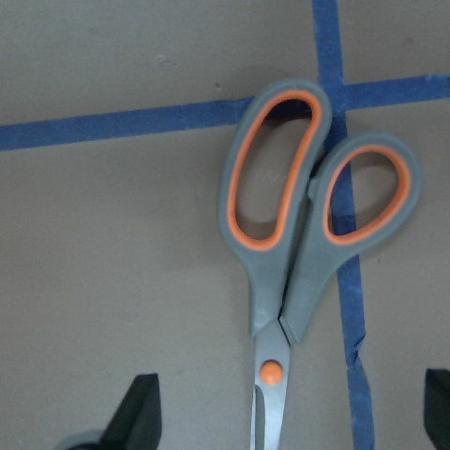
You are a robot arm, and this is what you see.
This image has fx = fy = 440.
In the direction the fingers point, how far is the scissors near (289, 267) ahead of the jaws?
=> roughly 27 mm
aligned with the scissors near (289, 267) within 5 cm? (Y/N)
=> Y
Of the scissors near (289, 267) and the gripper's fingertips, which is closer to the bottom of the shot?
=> the gripper's fingertips
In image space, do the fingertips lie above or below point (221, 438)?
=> above
